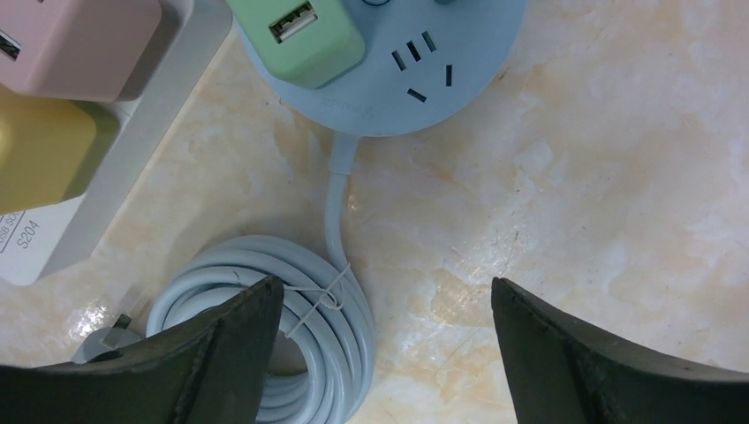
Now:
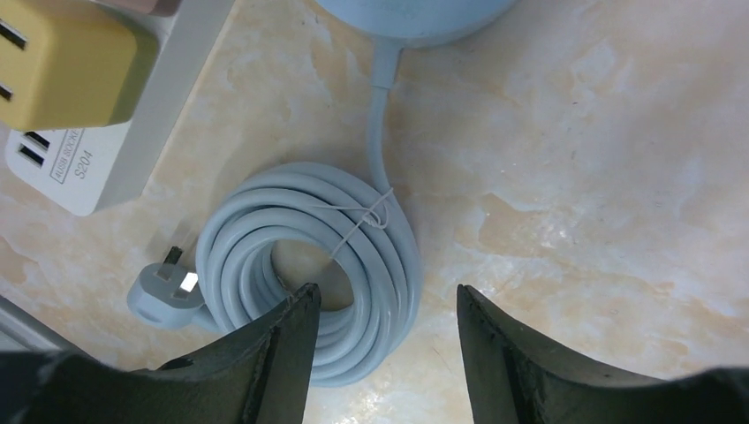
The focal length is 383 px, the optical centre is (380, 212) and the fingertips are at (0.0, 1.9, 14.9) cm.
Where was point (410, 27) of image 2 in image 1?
[368, 127]
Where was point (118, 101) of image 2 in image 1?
[73, 180]
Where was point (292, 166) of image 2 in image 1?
[251, 239]
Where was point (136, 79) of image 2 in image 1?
[93, 157]
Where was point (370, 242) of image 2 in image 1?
[326, 323]
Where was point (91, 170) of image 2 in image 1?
[36, 241]
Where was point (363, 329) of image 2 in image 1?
[319, 400]
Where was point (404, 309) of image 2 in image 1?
[358, 380]
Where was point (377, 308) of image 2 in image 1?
[331, 377]
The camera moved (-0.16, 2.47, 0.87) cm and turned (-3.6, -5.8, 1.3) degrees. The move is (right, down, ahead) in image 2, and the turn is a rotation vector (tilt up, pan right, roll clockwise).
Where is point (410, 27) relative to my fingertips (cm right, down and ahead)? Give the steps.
Same point in image 1: (368, 127)
Lens distortion: small
Without the rotation = (368, 127) rotated by (3.6, 5.8, -1.3) degrees = (405, 101)
Parallax in y = 101 - 27 = 74 px
Pixels from centre = 101 - 212 = -111 px
Depth = (focal length * move down - pixels from centre * move ahead) / parallax = (383 * 2.47 - (-111) * 0.87) / 74 = (946.01 - (-96.57)) / 74 = 1042.58 / 74 = 14.1 cm
Right of the camera = (x - centre x) * depth / focal length = (410 - 380) * 14.1 / 383 = 1.1 cm
Down from the camera = (y - centre y) * depth / focal length = (27 - 212) * 14.1 / 383 = -6.8 cm
From the fingertips = (right, down, depth) - fingertips = (1.1, -6.8, 14.1) - (0.0, 1.9, 14.9) = (1.1, -8.7, -0.8) cm
Between the fingers? no
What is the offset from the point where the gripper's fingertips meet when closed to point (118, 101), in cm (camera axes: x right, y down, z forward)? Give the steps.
Same point in image 1: (73, 180)
Lens distortion: small
Without the rotation = (73, 180) rotated by (3.6, 5.8, -1.3) degrees = (130, 165)
Parallax in y = 165 - 101 = 64 px
Pixels from centre = 165 - 212 = -47 px
Depth = (focal length * move down - pixels from centre * move ahead) / parallax = (383 * 2.47 - (-47) * 0.87) / 64 = (946.01 - (-40.89)) / 64 = 986.9 / 64 = 15.4 cm
Right of the camera ~ -10.7 cm
Down from the camera ~ -4.5 cm
From the fingertips = (right, down, depth) - fingertips = (-10.7, -4.5, 15.4) - (0.0, 1.9, 14.9) = (-10.7, -6.4, 0.5) cm
Between the fingers? no
